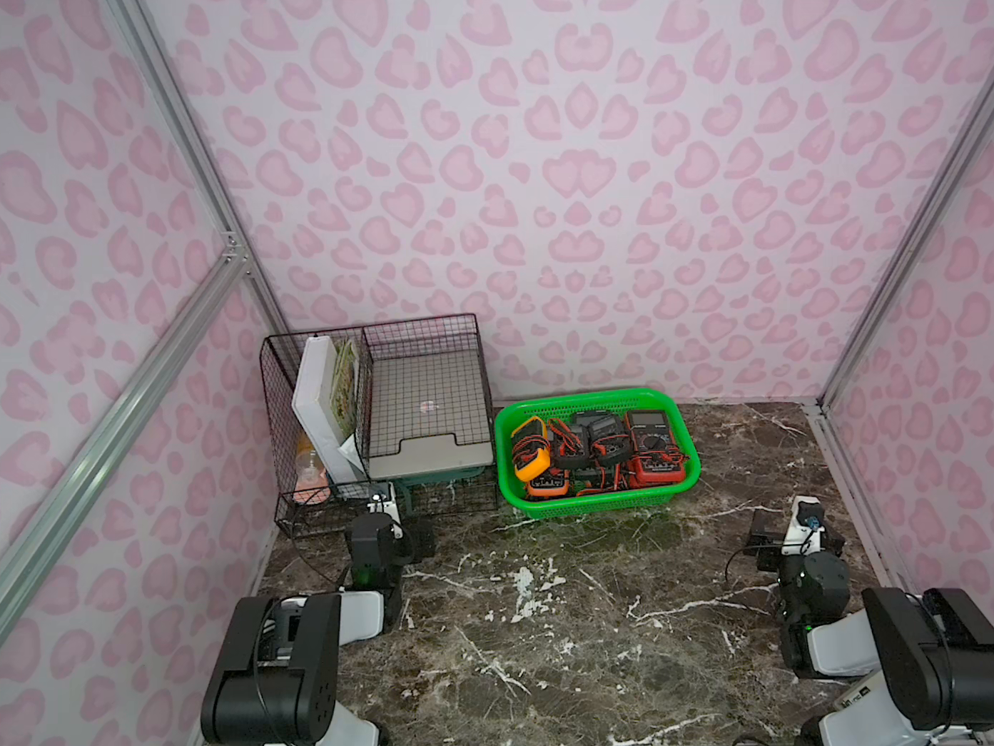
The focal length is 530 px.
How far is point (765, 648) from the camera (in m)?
0.88
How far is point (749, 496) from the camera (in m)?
1.07
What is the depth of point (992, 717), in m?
0.45
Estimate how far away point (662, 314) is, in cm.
109.7
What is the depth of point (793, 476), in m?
1.10
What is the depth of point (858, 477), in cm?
115.6
